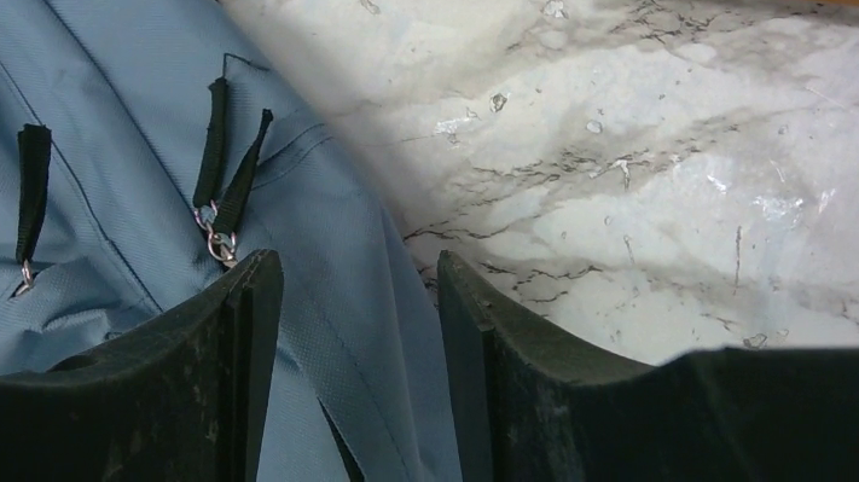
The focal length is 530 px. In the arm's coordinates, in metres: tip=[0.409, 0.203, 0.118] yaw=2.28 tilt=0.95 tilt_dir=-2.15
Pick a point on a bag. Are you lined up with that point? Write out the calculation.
Bag: at (44, 34)
Going straight down, the gripper lands at: (445, 241)
Gap right in the image ~ -0.136 m
Gap up in the image ~ 0.084 m
Image right, in the arm's axes = (cos(yaw), sin(yaw)) = (cos(2.28), sin(2.28)) = (-0.651, 0.759)
Image up, in the arm's axes = (-sin(yaw), cos(yaw)) = (-0.759, -0.651)
Move = gap right * image right + gap up * image up = -0.136 * (-0.651, 0.759) + 0.084 * (-0.759, -0.651) = (0.025, -0.158) m
Target = tip + move = (0.409, 0.203) + (0.025, -0.158) = (0.434, 0.045) m
Distance to move = sqrt(0.025**2 + (-0.158)**2) = 0.160 m
Lined up (within 0.02 m)? 0.160 >= 0.02, so no
